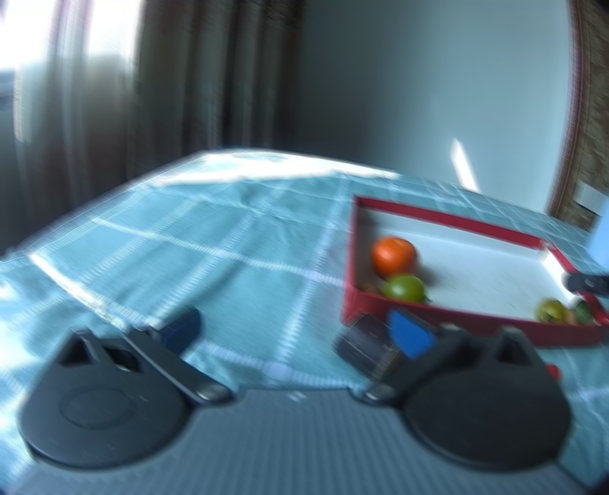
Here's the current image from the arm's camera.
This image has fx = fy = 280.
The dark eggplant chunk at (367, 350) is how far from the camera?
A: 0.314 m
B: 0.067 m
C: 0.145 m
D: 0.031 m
C

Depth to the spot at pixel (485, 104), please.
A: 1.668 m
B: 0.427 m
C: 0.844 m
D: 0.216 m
C

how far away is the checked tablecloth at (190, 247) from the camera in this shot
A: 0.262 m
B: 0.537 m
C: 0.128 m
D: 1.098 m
A

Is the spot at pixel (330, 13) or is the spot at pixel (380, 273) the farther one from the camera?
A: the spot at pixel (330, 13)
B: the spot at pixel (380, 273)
A

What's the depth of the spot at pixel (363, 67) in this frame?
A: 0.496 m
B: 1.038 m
B

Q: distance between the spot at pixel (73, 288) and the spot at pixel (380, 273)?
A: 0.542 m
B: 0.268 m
B

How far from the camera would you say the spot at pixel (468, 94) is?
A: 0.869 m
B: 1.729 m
A

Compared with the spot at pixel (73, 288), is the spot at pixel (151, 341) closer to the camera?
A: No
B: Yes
B

